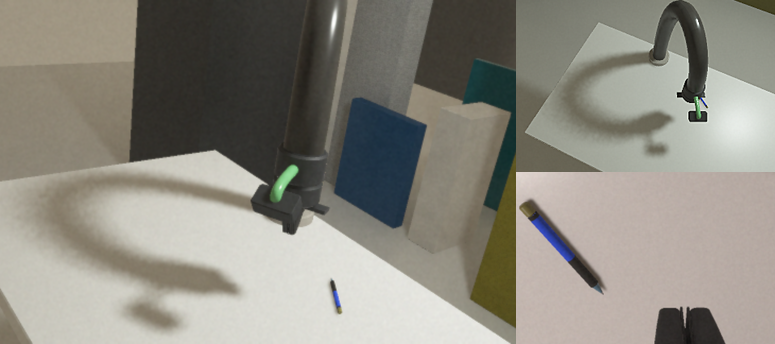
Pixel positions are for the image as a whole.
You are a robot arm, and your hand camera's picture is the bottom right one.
Q: how far left or right do the fingers have to go to be in line with the pen
Answer in millimetres. A rough figure will do. Count right as positive.
A: -74
Q: Quick check: fingertips to the pen, along the approach axis, how far? Answer in millimetres. A rough figure will do.
A: 97
